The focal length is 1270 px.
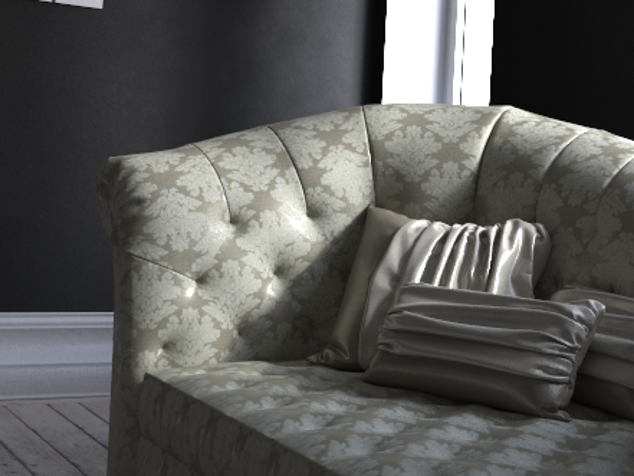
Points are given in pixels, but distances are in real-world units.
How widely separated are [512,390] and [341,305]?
2.33ft

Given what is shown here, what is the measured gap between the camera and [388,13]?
17.9 feet

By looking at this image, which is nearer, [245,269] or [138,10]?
[245,269]

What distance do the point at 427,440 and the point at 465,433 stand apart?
0.15 m

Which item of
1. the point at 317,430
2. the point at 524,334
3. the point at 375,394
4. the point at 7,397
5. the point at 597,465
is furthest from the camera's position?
the point at 7,397

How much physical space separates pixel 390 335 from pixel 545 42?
6.23ft

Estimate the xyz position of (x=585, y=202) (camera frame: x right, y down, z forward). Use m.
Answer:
(0.66, -0.09, 3.10)

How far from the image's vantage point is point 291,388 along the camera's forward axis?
2.84 metres

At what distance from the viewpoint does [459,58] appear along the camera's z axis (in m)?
5.50

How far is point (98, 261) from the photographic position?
5.06 meters

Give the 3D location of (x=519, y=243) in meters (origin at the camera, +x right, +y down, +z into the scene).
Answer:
(0.49, 0.01, 3.10)

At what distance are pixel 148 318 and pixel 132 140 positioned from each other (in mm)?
2018

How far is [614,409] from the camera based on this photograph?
2.62 metres

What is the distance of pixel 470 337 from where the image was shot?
8.81ft

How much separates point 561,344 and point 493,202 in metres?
0.77

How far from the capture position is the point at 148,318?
3.18m

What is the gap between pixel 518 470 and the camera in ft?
6.94

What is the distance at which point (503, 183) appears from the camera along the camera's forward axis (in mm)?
3305

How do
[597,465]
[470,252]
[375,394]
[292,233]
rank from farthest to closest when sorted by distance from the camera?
[292,233] > [470,252] > [375,394] > [597,465]

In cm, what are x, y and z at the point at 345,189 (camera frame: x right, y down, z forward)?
(8, -13, 340)

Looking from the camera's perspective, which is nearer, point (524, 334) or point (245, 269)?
point (524, 334)

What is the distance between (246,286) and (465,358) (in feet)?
2.60

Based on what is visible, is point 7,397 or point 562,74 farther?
point 7,397
